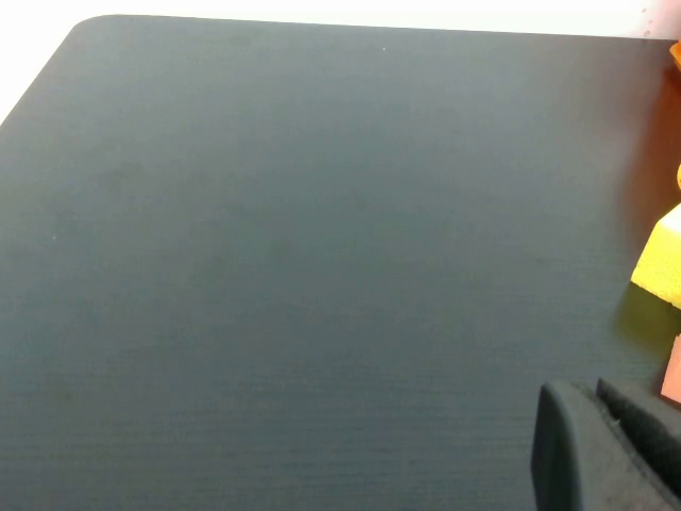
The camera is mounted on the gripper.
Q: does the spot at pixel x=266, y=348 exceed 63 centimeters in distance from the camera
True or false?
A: False
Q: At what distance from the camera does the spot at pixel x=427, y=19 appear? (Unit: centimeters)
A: 52.6
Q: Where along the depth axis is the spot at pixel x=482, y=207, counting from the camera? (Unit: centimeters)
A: 33.1
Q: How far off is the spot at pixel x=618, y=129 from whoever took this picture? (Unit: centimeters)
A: 40.0
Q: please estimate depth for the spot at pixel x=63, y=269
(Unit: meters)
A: 0.284
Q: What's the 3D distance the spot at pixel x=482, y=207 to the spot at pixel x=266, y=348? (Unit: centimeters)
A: 14.4
